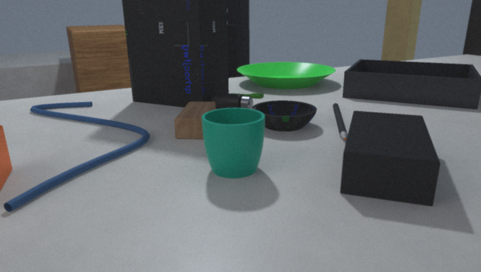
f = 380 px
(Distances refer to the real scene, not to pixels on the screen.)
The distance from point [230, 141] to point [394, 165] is 0.113 meters.
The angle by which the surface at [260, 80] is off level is 34°.
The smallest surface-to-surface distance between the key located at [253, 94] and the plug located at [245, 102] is 0.058 meters.
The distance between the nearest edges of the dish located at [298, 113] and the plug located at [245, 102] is 0.030 meters.
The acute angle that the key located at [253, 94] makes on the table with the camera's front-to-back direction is 71°.
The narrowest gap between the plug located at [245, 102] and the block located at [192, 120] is 0.036 meters.
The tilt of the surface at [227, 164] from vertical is 12°.
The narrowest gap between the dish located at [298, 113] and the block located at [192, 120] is 0.043 meters.
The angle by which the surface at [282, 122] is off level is 62°.
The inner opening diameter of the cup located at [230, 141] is 0.044 meters.
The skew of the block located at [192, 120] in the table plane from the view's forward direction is 5°.
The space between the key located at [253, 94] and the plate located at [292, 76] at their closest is 0.029 meters.
